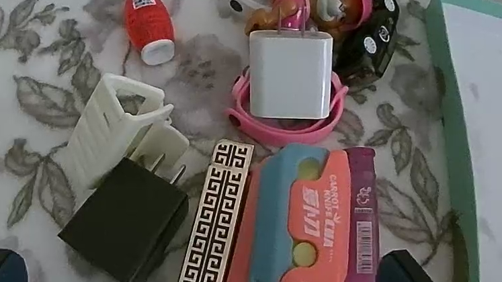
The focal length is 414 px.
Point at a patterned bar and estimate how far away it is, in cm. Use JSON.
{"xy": [216, 221], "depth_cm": 18.9}
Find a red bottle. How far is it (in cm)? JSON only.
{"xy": [149, 18], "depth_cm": 24.0}
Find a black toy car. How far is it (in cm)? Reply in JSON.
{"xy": [373, 44], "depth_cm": 21.5}
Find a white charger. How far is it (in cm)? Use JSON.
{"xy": [292, 77], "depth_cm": 19.8}
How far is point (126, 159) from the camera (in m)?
0.193
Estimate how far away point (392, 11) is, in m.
0.230
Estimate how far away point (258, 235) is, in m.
0.167
